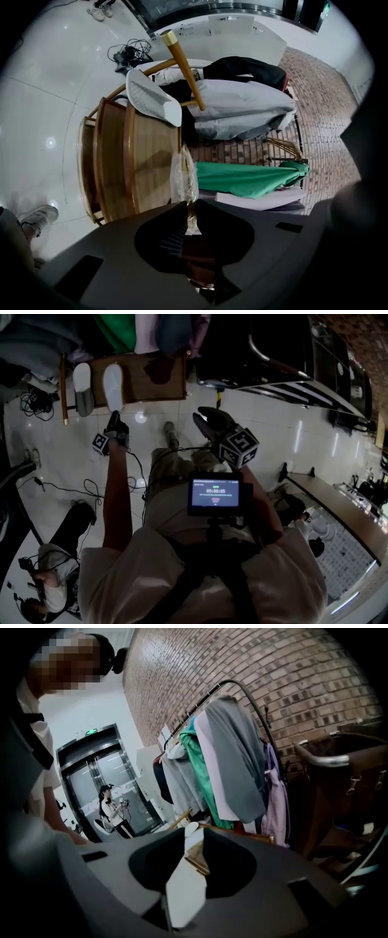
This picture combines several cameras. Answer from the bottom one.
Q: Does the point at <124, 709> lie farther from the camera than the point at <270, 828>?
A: Yep.
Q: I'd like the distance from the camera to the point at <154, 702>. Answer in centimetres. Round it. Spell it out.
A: One hundred nine centimetres.
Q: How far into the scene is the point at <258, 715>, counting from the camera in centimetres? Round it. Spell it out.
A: Thirty-one centimetres.
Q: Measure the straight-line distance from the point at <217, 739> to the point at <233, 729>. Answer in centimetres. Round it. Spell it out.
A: Twelve centimetres.
